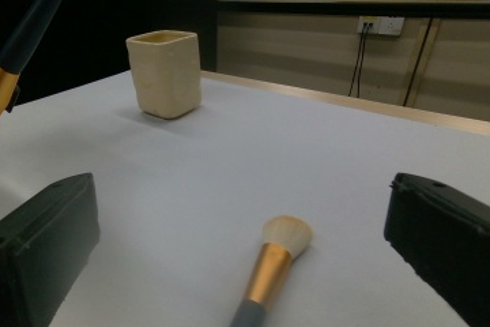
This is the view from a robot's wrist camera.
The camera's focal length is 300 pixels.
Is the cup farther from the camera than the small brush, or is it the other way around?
The cup.
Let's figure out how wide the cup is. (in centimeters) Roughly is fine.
10 cm.
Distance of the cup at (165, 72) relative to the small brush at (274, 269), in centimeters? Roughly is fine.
29 cm.
